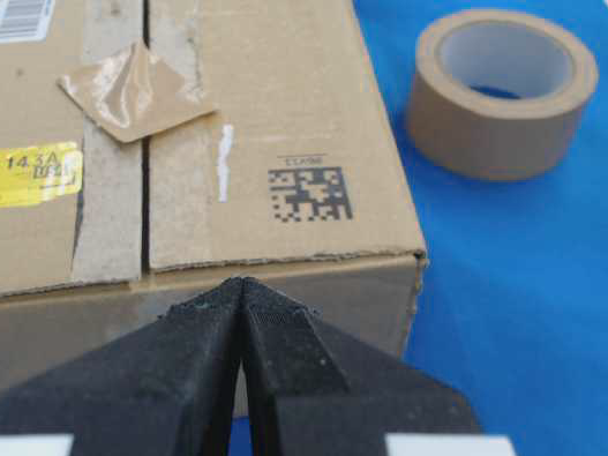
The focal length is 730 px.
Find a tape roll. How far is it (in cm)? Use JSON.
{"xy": [481, 135], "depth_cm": 42.3}
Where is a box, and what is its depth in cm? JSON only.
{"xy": [280, 189], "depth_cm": 28.3}
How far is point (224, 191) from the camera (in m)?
0.283
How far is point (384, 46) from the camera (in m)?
0.537
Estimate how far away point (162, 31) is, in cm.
35.7
